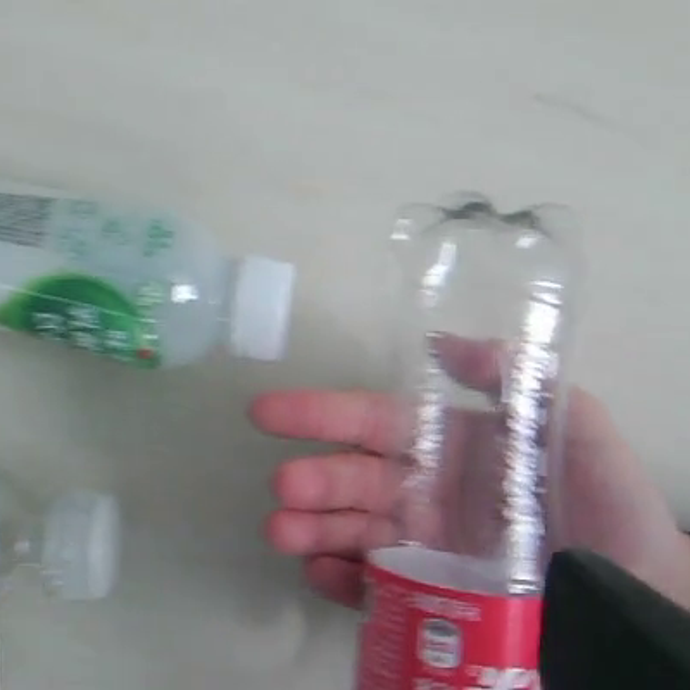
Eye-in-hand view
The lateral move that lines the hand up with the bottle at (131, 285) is 4.3 centimeters to the left.
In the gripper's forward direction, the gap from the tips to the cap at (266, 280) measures 20.9 centimeters.
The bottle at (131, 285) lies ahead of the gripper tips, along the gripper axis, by 18.6 centimeters.
